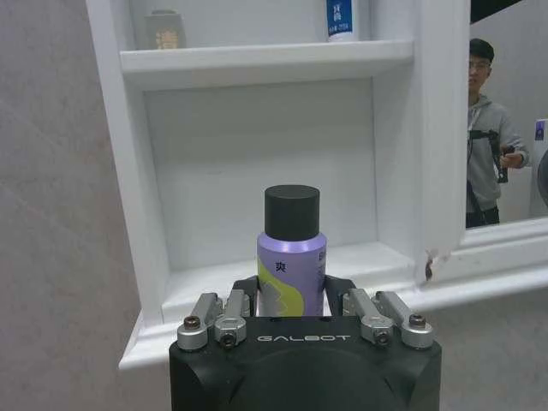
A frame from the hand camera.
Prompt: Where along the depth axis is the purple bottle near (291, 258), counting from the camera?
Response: 19.6 centimetres

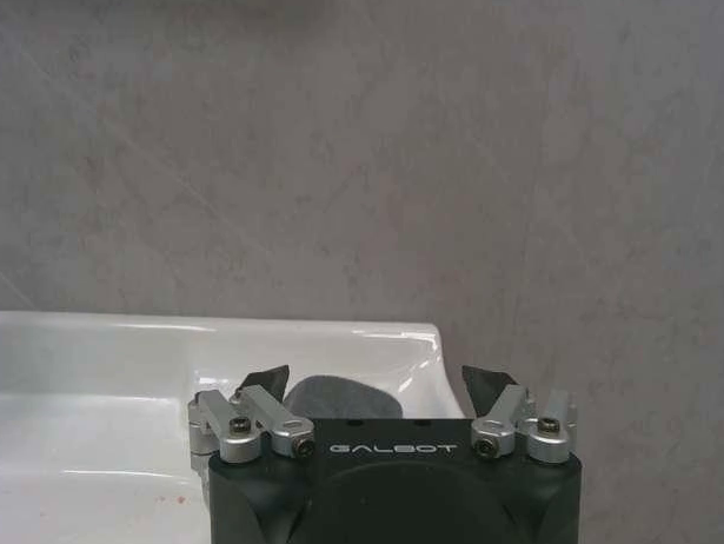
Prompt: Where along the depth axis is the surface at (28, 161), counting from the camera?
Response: 37.2 centimetres

